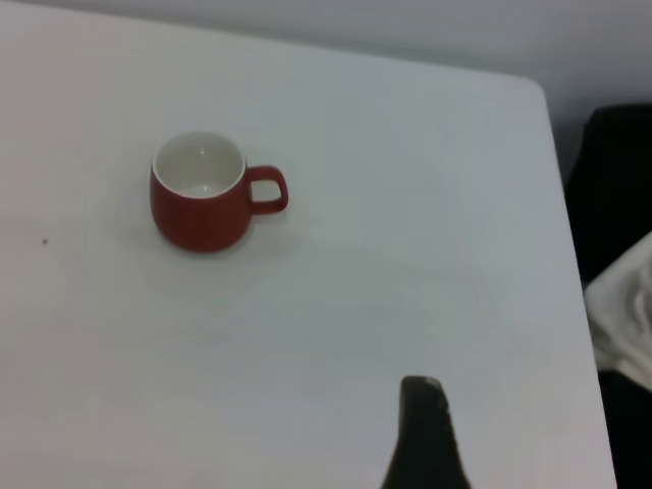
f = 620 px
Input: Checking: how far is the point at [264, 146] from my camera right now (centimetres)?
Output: approx. 63.7 cm
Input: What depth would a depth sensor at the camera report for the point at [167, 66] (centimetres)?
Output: approx. 68.0 cm
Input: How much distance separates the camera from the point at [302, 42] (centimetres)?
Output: approx. 74.7 cm
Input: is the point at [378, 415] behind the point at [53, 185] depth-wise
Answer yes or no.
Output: no
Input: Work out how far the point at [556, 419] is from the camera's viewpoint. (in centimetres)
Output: approx. 51.6 cm
